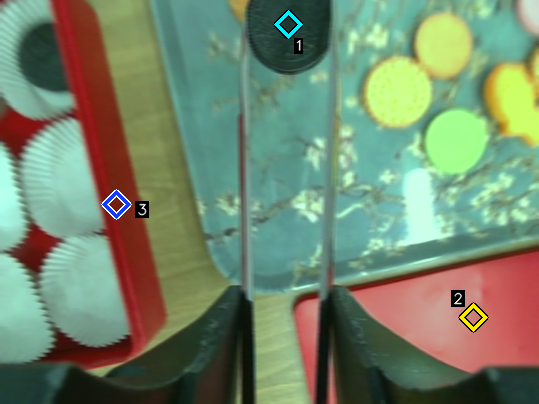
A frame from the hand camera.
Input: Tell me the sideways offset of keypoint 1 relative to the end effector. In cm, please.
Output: right: 0.1
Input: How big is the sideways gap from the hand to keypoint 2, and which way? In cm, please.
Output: right: 14.6
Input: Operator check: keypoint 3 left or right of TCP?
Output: left
